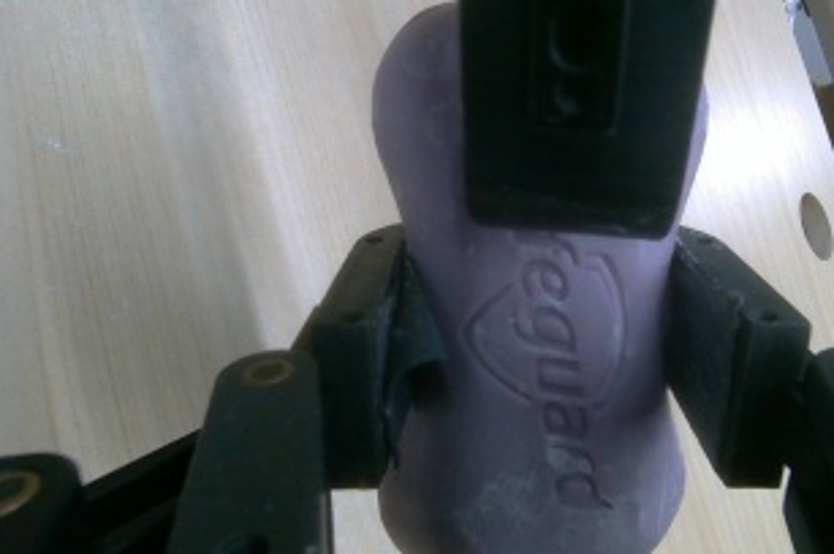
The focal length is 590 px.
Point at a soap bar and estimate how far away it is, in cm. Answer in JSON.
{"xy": [539, 468], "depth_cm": 7.4}
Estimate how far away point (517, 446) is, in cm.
7.4
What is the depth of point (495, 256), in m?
0.070
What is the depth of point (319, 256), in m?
0.179
